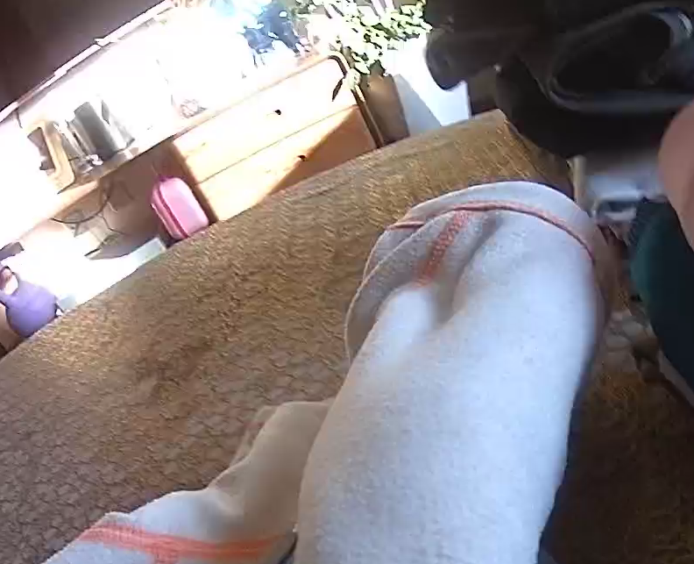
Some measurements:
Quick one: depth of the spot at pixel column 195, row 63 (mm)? The spot at pixel column 195, row 63 sits about 2038 millimeters away.
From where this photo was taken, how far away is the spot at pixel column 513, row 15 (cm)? Its depth is about 31.6 centimeters.
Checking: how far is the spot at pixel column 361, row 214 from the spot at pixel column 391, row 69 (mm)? Best guess: 1271 millimeters.
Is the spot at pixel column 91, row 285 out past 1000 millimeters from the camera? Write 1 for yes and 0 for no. 1
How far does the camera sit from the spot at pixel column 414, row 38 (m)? About 1.739 meters.
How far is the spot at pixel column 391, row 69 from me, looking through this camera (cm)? Around 176.1 centimeters.
